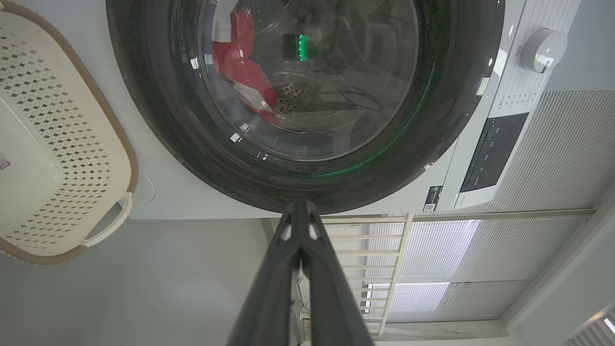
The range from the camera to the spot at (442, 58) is 28.4 centimetres.
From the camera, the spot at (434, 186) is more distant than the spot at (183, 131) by 5.5 centimetres.
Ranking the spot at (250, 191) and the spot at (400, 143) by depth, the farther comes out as the spot at (250, 191).
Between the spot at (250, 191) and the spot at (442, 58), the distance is 34.5 centimetres.
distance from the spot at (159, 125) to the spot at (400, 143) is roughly 37.0 centimetres
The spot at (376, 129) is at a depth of 37.7 centimetres.
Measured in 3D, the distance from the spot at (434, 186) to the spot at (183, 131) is 43.3 centimetres.
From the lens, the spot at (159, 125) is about 34.7 centimetres away.
